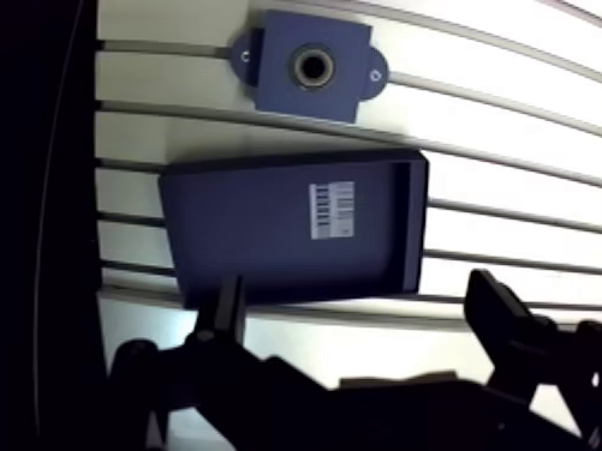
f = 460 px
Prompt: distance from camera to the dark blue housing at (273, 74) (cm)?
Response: Close to 31.3 cm.

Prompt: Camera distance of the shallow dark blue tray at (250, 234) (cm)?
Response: Looks like 39.2 cm.

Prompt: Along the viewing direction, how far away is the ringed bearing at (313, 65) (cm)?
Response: The camera is 31.4 cm from the ringed bearing at (313, 65).

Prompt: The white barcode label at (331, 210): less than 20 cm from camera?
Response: Nope

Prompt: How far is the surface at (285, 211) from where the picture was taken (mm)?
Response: 383 mm from the camera.

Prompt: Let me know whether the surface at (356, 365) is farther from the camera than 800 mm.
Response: Nope

